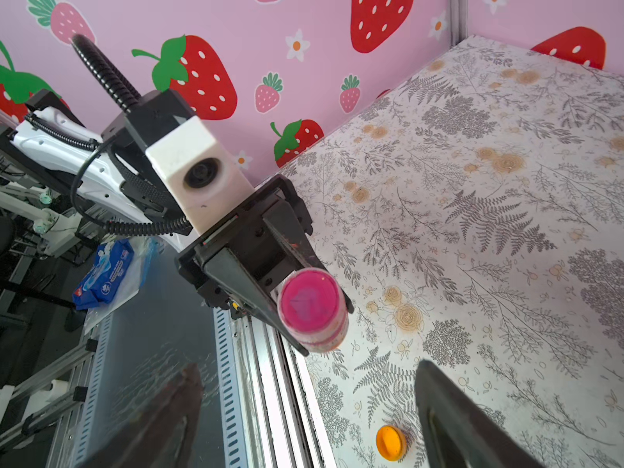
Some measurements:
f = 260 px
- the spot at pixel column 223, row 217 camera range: 18.7 centimeters.
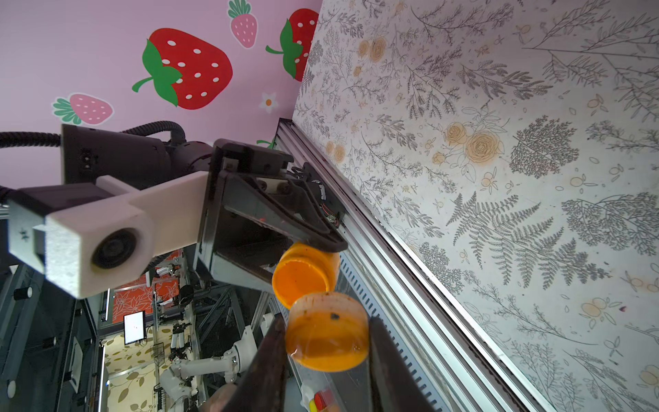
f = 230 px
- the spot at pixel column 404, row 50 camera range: 39.0 centimeters.
